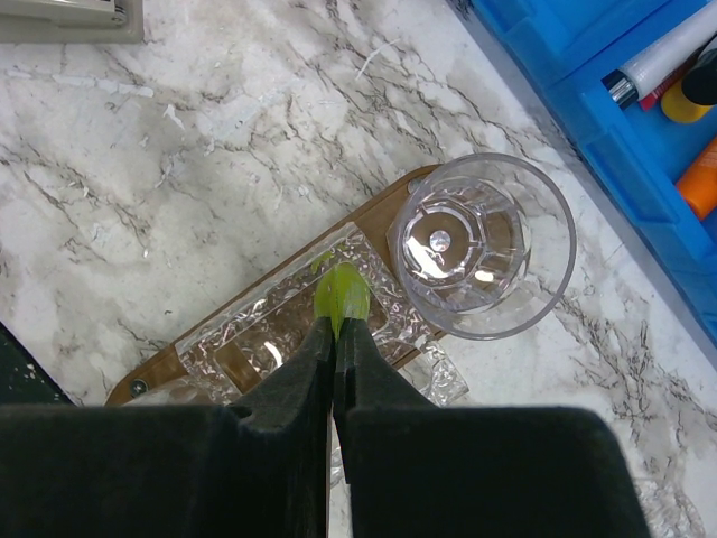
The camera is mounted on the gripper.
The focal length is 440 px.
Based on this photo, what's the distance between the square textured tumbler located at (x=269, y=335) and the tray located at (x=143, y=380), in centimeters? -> 12.4cm
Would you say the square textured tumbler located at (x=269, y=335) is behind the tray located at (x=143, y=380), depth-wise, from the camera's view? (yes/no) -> No
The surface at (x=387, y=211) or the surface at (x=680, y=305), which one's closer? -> The surface at (x=387, y=211)
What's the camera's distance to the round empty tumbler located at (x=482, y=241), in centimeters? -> 27.6cm
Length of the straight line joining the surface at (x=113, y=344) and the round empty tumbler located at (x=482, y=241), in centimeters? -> 25.5cm
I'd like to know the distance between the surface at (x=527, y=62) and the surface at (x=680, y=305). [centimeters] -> 21.7cm
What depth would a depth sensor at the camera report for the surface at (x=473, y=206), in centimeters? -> 26.3cm
